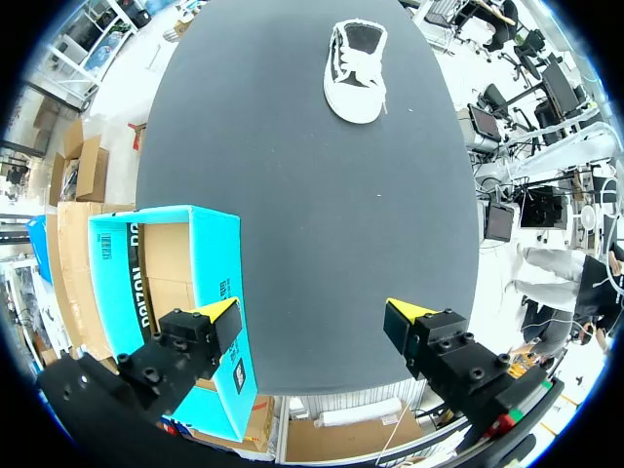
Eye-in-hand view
The estimated depth of the box seen at (167,293) from the camera is 30.2 cm.
The spot at (409,316) appears at a camera distance of 8.3 cm.
The straight-line distance between the box seen at (167,293) and the shoe seen at (356,68) is 50.6 cm.
As for the shoe seen at (356,68) and the spot at (412,97), the farther away is the spot at (412,97).
Along the camera's viewing axis, the spot at (276,202) is 31.4 cm out.
The image puts the spot at (200,368) at a depth of 6.0 cm.
Measured from the camera, the spot at (355,94) is 26.7 cm away.
In camera coordinates, the spot at (408,131) has a depth of 31.9 cm.
